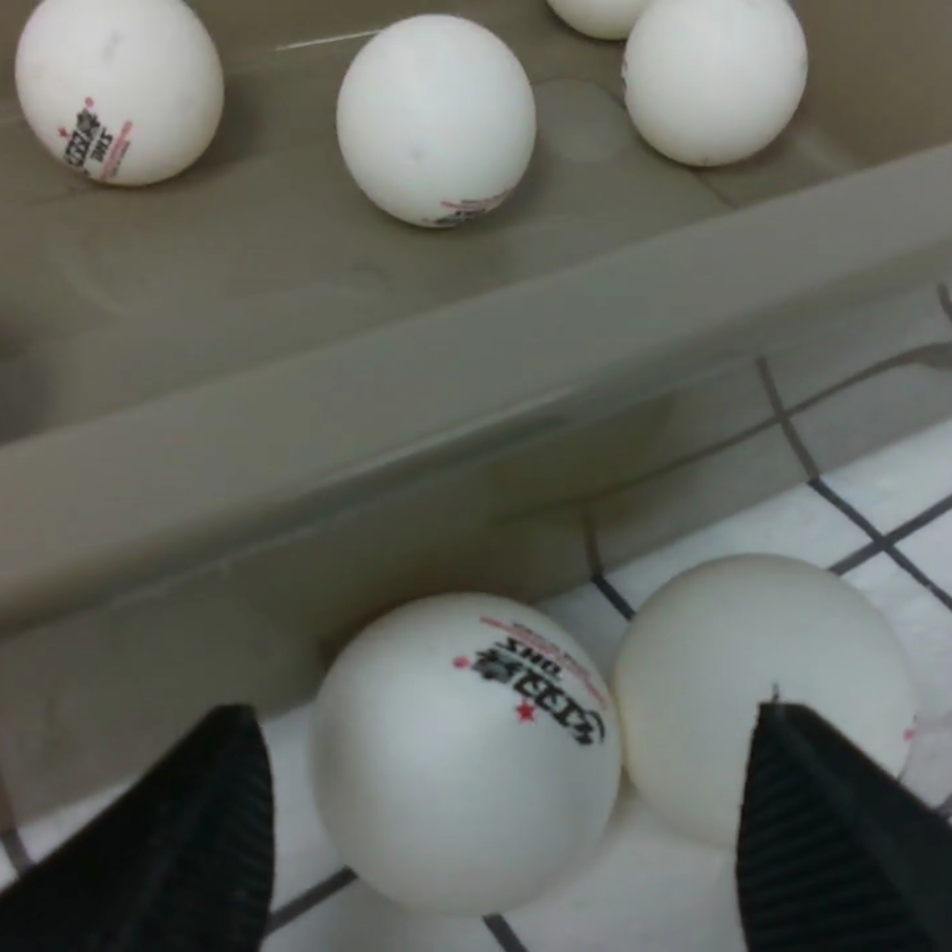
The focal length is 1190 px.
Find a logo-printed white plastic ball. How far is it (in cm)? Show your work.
Location: (118, 64)
Edges: (19, 92), (222, 92)
Apparent span = 222 - 19 = 203 px
Actual span ~ 3.9 cm
Distance from the camera = focal length * actual span / apparent span = 1190 * 3.9 / 203 = 22.9 cm
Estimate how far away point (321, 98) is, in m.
0.282
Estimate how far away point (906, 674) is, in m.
0.155
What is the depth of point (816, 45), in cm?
29.0
